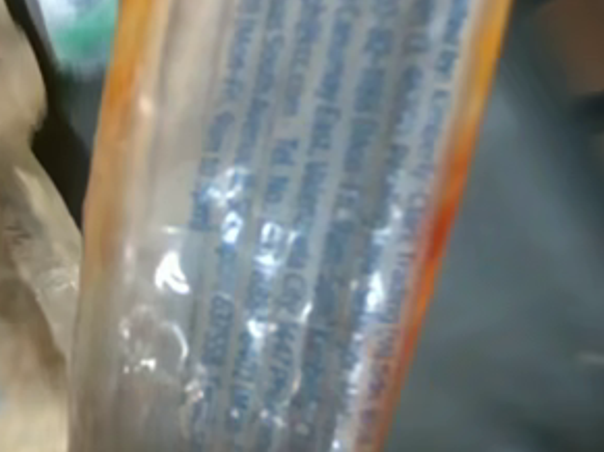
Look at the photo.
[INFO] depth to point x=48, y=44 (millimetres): 148
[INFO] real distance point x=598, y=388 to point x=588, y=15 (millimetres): 94
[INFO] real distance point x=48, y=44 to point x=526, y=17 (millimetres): 112
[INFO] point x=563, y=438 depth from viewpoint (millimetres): 190
